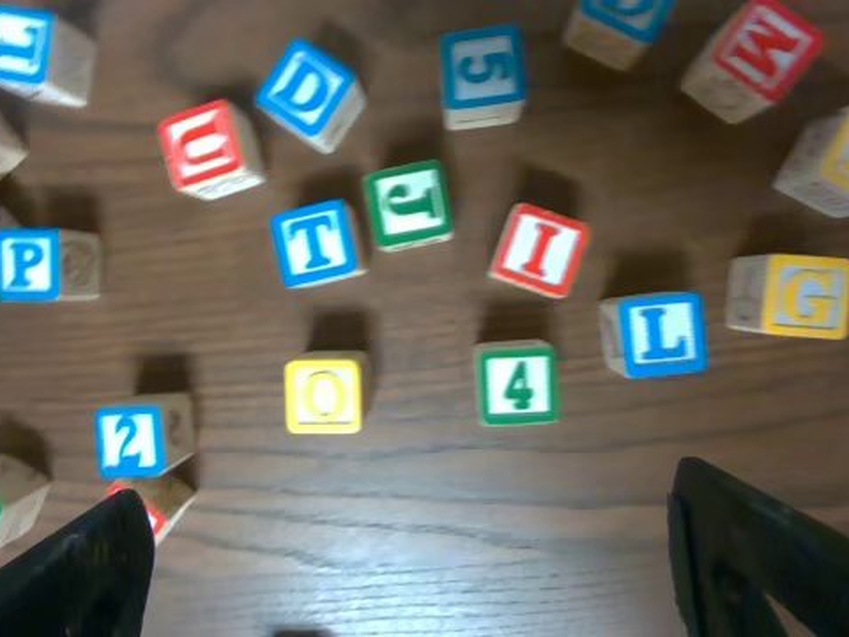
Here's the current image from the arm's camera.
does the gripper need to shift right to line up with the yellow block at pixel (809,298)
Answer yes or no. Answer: Yes.
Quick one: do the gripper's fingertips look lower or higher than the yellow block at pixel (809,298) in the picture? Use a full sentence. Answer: In the picture, the gripper's fingertips appear lower than the yellow block at pixel (809,298).
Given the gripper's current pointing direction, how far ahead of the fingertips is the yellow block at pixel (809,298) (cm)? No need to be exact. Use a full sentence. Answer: Along the gripper's pointing direction, the yellow block at pixel (809,298) lies ahead of the fingertips by 13 centimeters.
